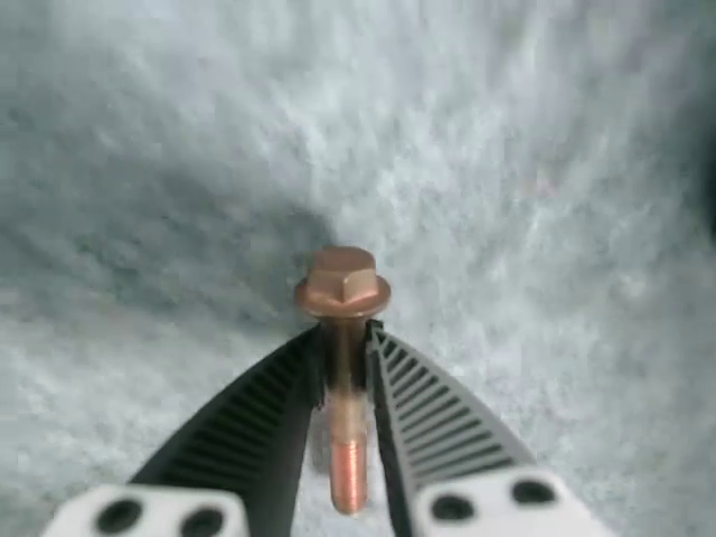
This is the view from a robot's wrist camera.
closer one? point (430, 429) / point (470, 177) point (430, 429)
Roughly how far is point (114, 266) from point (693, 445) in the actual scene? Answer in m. ~0.161 m
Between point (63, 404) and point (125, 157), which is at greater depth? point (63, 404)
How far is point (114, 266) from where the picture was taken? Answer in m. ~0.130 m
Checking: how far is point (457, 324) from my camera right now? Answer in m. ~0.130 m
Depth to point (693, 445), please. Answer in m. ~0.137 m
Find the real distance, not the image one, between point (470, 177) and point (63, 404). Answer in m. ~0.127 m
